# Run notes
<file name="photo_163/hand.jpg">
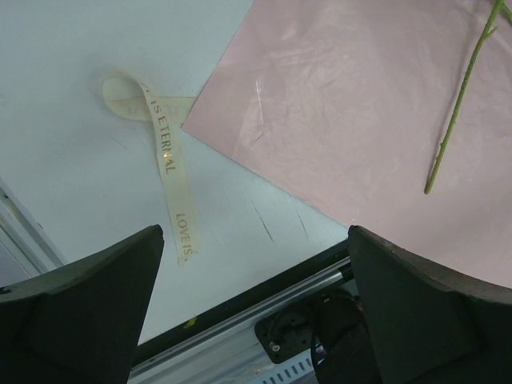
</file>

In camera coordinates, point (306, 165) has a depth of 0.347 m.
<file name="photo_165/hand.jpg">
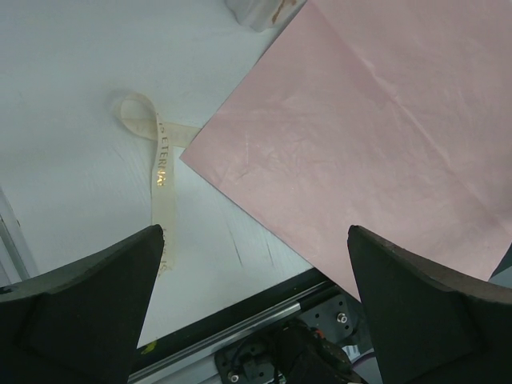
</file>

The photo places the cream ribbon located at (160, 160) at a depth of 0.348 m.
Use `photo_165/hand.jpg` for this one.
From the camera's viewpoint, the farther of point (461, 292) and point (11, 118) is point (11, 118).
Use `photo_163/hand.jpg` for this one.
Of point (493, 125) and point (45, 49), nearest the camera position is point (45, 49).
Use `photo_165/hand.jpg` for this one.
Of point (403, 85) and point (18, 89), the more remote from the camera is point (403, 85).
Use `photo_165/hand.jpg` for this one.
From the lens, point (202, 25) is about 0.355 m away.
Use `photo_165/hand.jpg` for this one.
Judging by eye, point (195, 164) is 0.368 m from the camera.
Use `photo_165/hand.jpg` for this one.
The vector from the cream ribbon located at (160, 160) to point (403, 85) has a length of 0.357 m.
